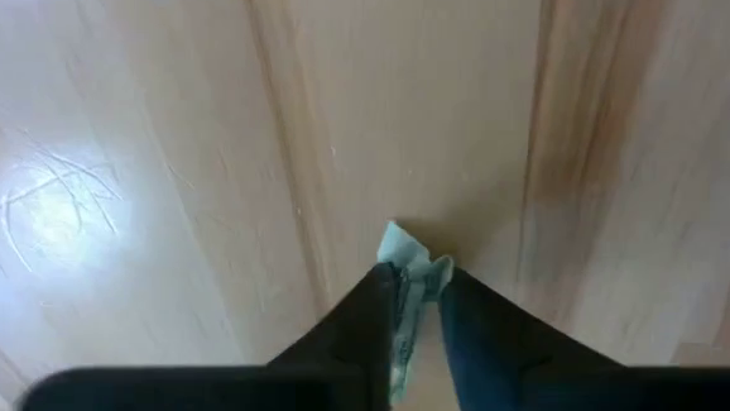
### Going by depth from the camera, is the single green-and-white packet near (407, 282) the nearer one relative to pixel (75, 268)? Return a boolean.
True

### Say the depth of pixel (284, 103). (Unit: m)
~0.090 meters

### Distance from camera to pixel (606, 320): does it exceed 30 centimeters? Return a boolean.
False

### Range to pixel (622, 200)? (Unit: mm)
~84 millimeters

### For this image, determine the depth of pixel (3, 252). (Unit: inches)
~5.3 inches

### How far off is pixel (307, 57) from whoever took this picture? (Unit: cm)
~8.4 centimeters

